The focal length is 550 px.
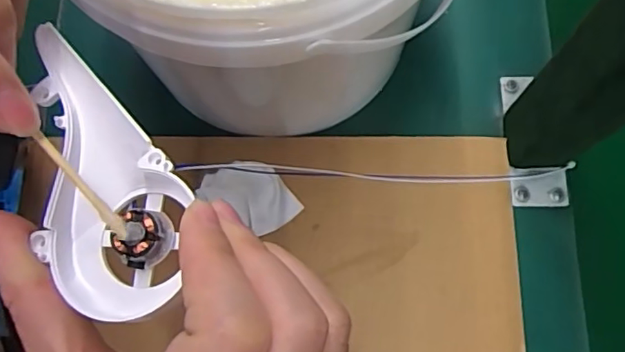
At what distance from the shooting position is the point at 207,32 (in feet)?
0.78

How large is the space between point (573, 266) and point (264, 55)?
26.7 cm

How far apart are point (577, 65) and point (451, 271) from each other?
6.30 inches

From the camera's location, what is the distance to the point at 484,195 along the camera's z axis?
1.262 ft

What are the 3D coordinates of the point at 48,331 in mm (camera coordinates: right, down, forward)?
(-73, 43, 151)

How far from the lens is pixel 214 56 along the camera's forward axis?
24.9 cm

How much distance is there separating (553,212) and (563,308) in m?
0.07

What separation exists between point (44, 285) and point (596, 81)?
0.25m

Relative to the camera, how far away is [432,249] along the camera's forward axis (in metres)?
0.38

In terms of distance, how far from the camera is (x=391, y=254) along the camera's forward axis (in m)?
0.38

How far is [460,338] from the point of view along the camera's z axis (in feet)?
1.18

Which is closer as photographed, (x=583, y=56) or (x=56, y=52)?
(x=56, y=52)

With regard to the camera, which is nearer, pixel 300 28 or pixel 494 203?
pixel 300 28

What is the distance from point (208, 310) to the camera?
0.12 metres

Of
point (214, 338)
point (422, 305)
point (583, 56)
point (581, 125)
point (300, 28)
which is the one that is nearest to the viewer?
point (214, 338)

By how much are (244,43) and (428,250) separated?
0.676 feet

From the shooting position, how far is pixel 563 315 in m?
0.38

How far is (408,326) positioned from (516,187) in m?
0.13

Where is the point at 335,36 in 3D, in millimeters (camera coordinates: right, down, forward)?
(10, -62, 245)

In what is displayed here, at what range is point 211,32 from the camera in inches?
9.38

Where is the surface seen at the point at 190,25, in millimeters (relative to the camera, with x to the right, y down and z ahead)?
(-53, -65, 236)

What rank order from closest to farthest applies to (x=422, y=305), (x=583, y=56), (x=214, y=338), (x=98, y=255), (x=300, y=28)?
(x=214, y=338) → (x=98, y=255) → (x=300, y=28) → (x=583, y=56) → (x=422, y=305)

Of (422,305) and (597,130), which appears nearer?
(597,130)
